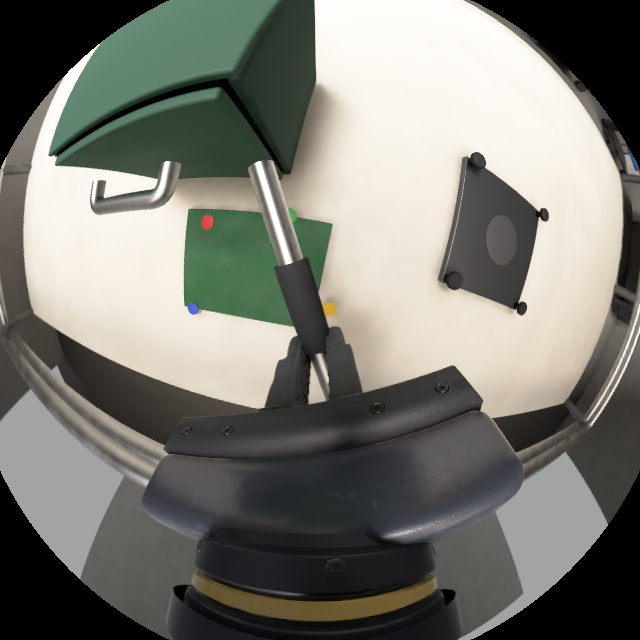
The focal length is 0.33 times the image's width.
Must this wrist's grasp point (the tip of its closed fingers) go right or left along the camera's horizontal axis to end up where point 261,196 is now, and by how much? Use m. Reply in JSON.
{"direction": "left", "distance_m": 0.032}

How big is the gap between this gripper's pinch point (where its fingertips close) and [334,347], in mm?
36

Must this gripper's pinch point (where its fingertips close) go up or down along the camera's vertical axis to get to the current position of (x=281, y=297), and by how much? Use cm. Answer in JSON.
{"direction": "up", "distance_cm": 4.9}

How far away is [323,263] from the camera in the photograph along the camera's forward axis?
0.939 feet

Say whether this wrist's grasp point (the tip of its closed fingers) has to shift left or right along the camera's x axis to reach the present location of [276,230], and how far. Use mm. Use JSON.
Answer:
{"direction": "left", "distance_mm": 23}

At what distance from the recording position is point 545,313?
32.3 centimetres

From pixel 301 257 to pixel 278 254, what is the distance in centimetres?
1.4

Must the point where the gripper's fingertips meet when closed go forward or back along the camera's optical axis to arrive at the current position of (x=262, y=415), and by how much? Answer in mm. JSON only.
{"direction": "back", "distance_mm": 89}

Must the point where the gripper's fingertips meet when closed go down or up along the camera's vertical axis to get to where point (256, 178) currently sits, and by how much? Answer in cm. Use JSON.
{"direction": "up", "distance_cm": 9.7}

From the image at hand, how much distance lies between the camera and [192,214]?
25.1cm

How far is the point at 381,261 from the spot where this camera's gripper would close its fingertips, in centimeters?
19.3

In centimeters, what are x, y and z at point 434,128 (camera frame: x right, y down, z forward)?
(17.9, -30.0, 20.2)

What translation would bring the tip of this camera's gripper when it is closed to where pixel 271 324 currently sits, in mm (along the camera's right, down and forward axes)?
(-75, -10, 175)

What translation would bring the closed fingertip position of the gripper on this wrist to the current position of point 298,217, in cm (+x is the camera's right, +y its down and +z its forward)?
(-2.8, -15.4, 10.8)

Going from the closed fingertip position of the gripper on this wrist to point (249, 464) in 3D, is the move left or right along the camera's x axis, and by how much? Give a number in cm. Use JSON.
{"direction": "left", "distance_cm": 1.8}

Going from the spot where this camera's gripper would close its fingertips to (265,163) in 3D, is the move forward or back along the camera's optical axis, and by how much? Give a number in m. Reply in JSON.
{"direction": "back", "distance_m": 0.059}

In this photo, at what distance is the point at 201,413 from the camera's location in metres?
1.465

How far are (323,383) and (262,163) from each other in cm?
15.1

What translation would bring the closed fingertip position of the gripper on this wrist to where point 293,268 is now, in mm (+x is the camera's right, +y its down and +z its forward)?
(-14, -46, -38)
